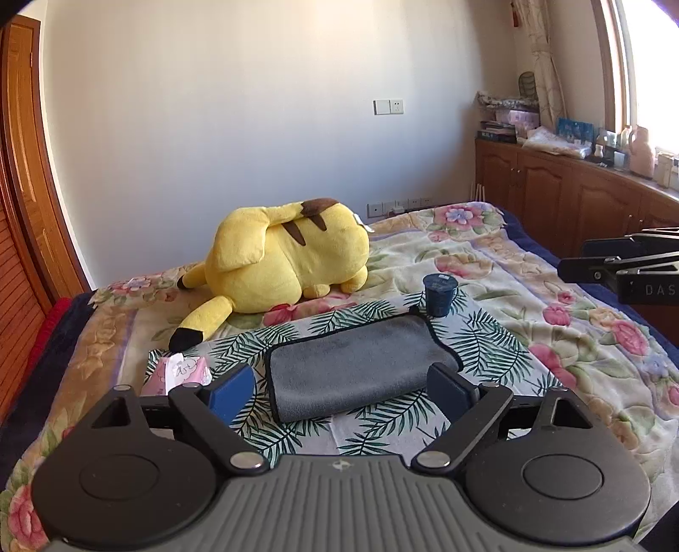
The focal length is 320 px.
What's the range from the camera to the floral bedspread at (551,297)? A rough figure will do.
65 cm
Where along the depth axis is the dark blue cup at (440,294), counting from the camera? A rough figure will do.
57 cm
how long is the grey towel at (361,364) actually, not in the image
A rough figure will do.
29 cm
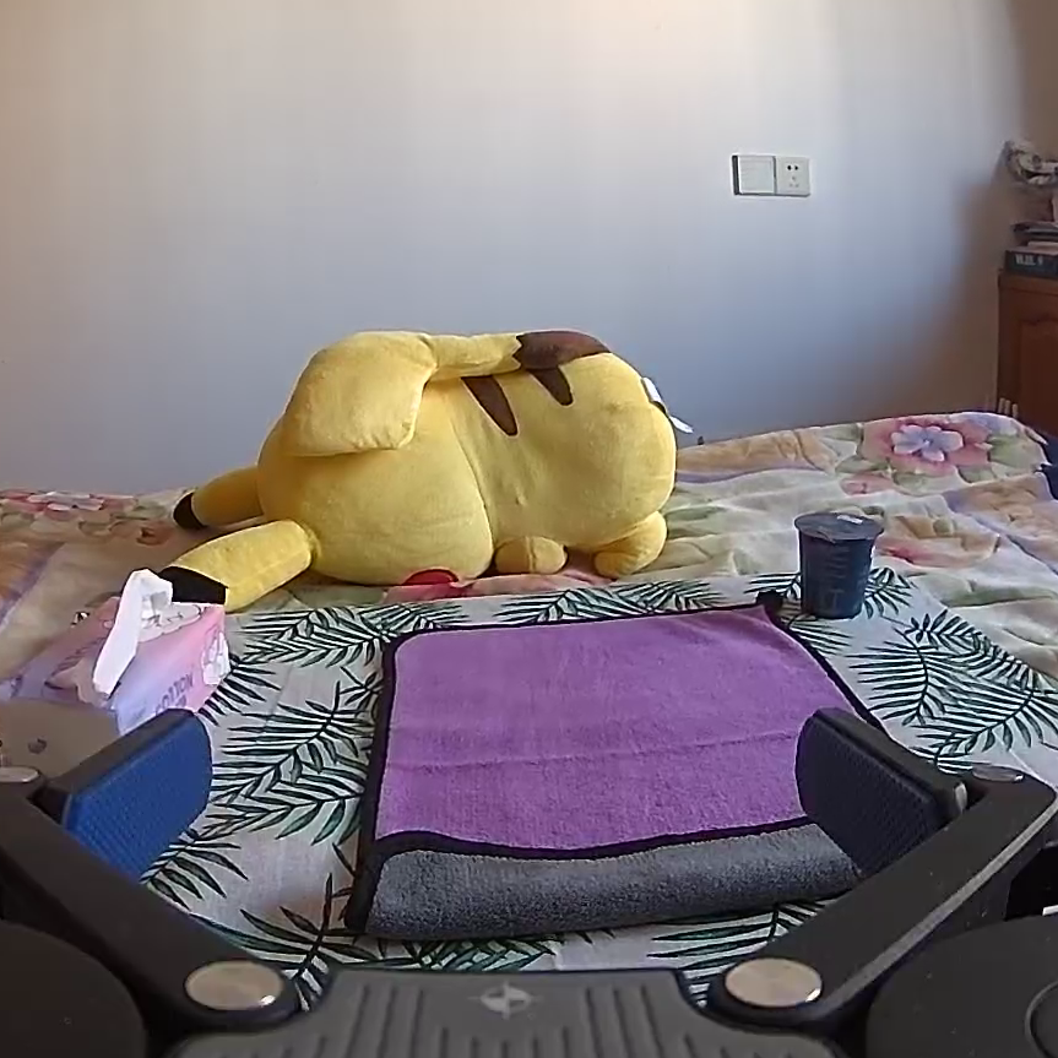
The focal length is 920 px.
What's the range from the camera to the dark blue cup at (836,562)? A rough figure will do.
64 cm
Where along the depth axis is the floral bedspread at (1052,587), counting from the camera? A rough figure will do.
72 cm
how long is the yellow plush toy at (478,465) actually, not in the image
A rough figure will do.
38 cm
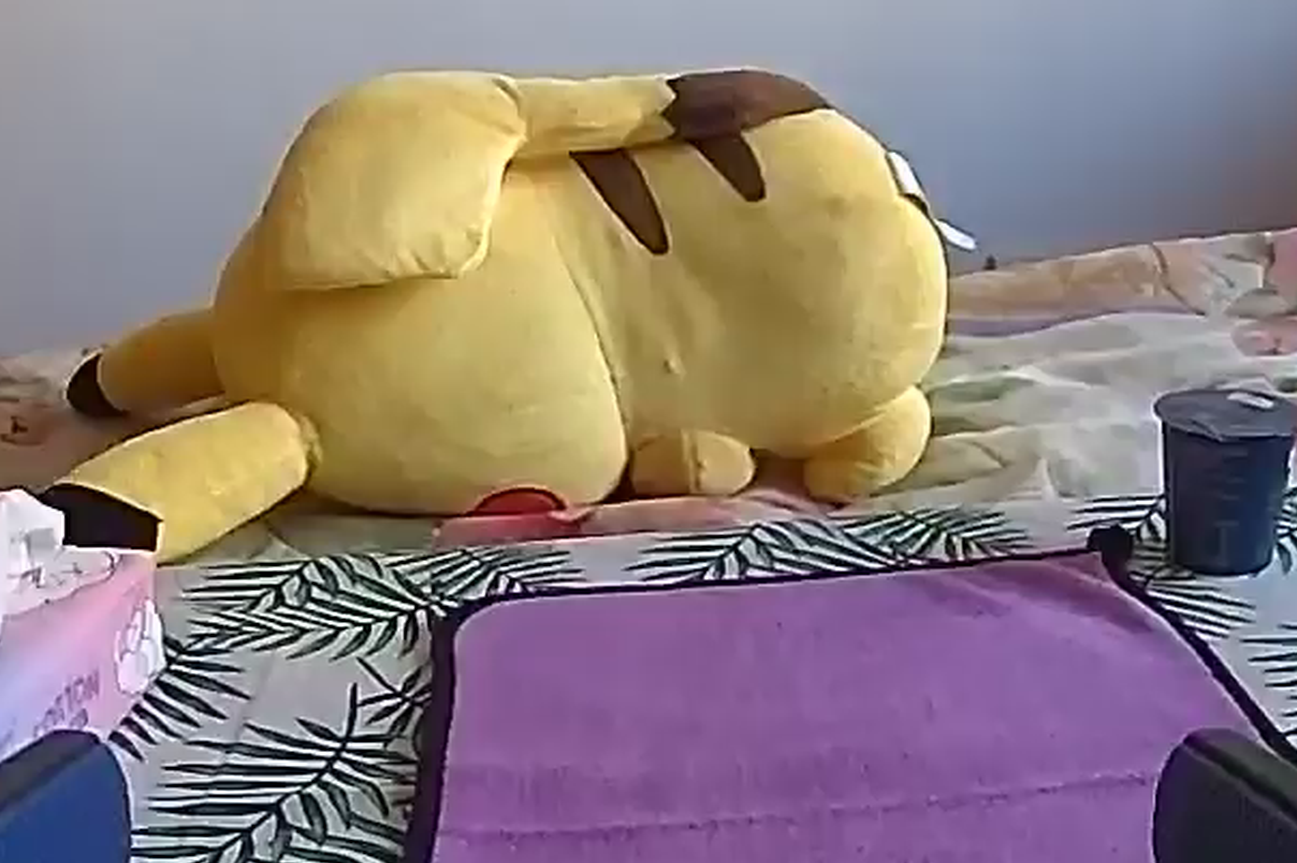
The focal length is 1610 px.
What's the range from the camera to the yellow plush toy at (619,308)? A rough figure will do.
82 cm
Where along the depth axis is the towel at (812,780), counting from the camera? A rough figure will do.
50 cm
